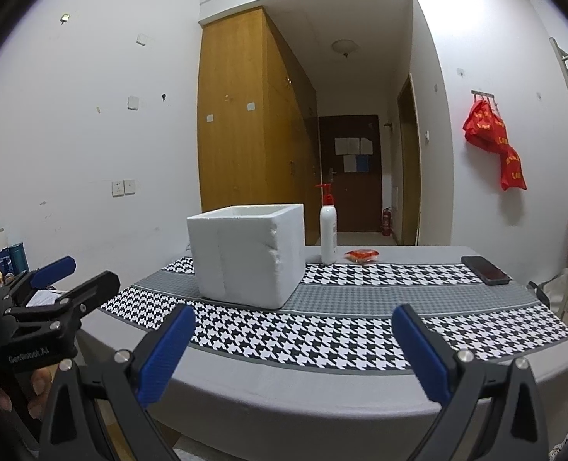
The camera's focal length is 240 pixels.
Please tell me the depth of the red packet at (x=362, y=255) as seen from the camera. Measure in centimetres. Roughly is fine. The camera is 57 centimeters from the red packet at (x=362, y=255).
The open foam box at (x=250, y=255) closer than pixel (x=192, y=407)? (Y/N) N
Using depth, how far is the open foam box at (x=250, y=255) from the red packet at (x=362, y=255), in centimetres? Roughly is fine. They're about 32 centimeters apart.
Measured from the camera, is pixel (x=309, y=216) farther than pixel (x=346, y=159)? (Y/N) N
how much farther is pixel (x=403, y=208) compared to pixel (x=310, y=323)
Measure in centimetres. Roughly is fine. About 237 centimeters further away.
